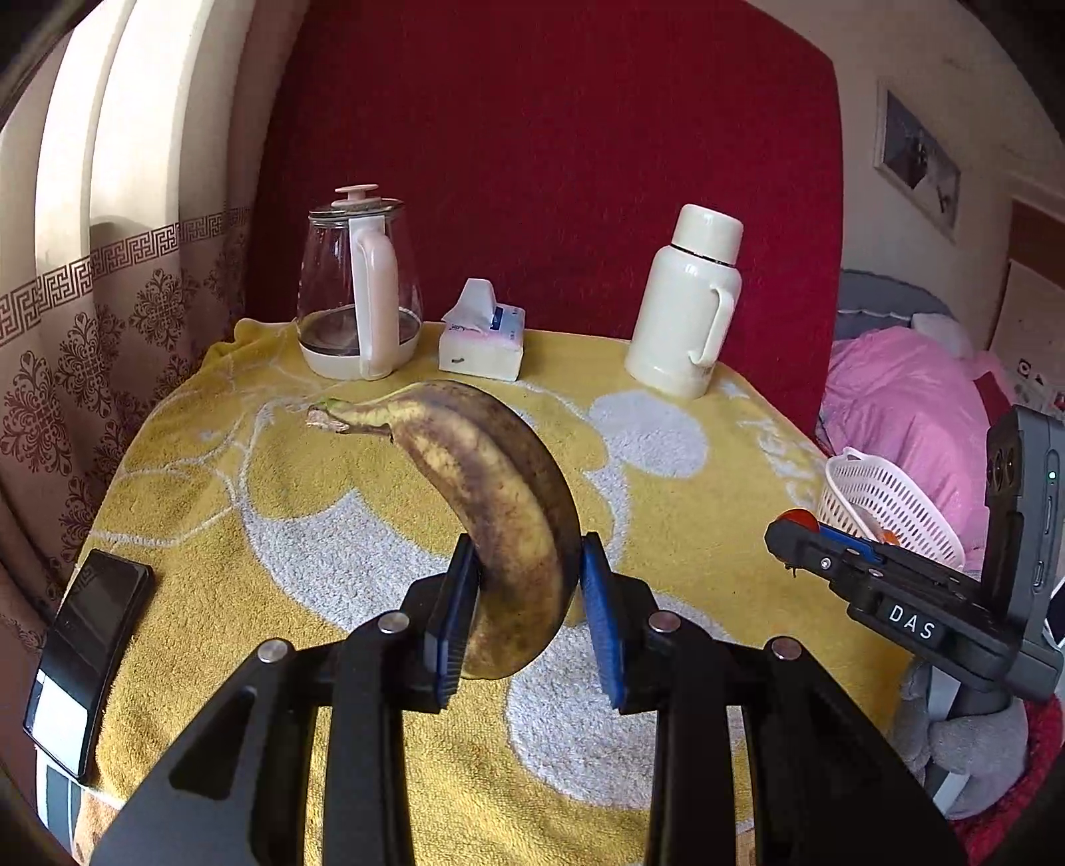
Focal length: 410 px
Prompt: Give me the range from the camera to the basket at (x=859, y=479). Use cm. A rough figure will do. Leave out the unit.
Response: 32

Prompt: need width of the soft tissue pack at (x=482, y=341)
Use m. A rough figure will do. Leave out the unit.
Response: 0.09

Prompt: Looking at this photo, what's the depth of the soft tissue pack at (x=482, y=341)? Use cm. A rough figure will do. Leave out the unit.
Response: 44

